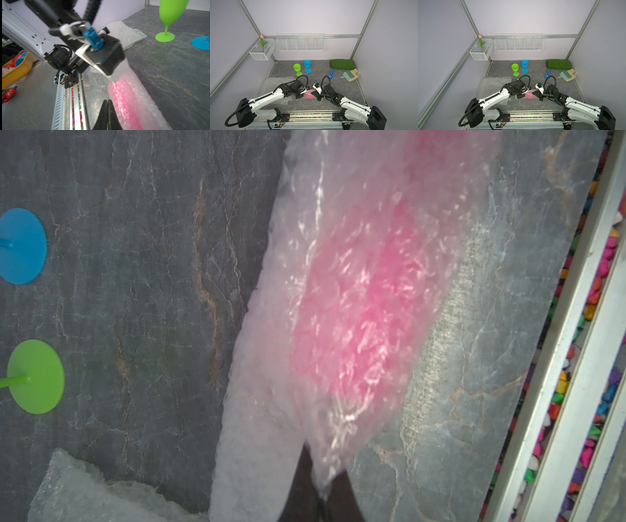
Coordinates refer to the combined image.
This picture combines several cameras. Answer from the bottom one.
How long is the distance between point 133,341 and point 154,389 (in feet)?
0.16

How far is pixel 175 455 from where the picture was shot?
0.21m

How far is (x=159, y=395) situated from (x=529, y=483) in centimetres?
32.3

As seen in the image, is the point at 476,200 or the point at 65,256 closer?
the point at 476,200

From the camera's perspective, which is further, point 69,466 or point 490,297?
point 69,466

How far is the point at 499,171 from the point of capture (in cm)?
16.2

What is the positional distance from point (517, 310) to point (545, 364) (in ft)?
0.14

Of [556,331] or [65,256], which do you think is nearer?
[556,331]

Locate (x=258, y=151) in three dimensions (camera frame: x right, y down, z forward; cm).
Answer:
(-4.9, -13.9, 18.8)

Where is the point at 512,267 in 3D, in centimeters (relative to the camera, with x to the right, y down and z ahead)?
(14.8, -3.9, 16.3)

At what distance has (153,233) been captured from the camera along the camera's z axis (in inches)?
8.13

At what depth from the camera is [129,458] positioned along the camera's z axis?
219 millimetres

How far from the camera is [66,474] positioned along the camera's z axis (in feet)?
0.73

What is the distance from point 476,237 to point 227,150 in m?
0.22

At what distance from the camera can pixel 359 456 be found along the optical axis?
7.24 inches

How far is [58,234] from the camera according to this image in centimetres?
22.3

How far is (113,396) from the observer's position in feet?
0.72
